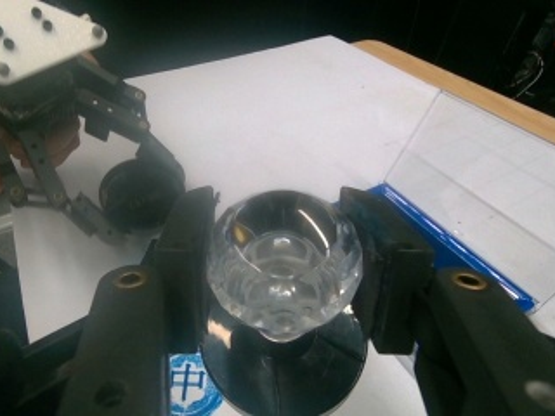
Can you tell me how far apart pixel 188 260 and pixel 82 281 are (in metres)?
0.213

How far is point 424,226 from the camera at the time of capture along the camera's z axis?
11.31 inches

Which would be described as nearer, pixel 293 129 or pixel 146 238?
pixel 146 238

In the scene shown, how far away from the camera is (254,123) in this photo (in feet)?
1.343

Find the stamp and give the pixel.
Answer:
[281, 252]

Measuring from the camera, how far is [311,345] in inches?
3.56

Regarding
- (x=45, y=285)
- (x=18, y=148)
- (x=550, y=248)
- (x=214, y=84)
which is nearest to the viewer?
(x=18, y=148)

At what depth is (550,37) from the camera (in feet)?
5.365

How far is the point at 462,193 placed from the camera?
1.128ft

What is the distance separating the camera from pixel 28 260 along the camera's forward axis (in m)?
0.256

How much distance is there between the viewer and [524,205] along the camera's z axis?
0.336m

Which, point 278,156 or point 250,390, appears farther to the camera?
point 278,156

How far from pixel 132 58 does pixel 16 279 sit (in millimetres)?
839

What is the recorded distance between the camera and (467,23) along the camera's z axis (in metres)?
1.327

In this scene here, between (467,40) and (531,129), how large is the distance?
3.558ft

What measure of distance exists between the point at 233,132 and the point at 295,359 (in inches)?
12.97

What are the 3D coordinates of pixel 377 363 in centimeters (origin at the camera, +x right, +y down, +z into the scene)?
(5.7, 9.0, 22.3)

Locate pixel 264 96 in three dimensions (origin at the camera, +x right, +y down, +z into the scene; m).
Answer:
(-0.017, -0.136, 0.457)
